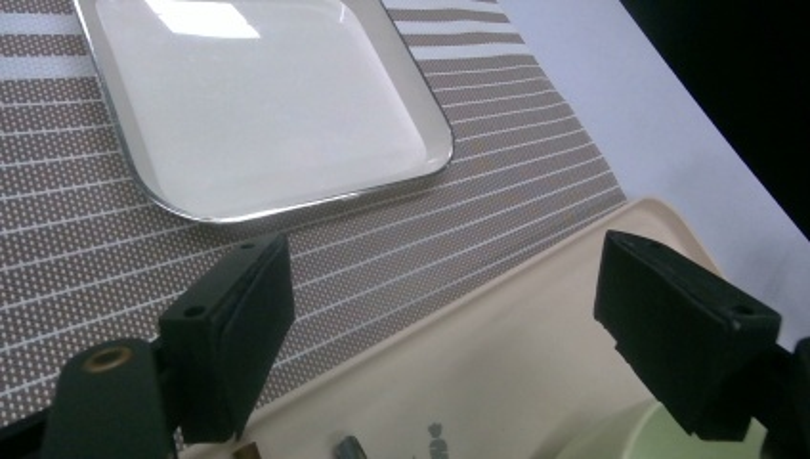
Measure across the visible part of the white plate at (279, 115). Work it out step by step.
Actual span ≈ 15.4 cm
Edges: (115, 110), (440, 110)
Apparent span = 440 - 115 = 325 px
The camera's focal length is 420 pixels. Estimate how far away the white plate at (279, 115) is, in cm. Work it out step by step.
Distance from the camera = focal length × actual span / apparent span = 420 × 15.4 / 325 = 19.9 cm
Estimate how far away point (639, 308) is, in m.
0.084
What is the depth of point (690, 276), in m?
0.077
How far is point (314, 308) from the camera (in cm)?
16.9
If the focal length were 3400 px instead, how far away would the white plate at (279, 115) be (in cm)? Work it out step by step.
Distance from the camera = focal length × actual span / apparent span = 3400 × 15.4 / 325 = 161.1 cm
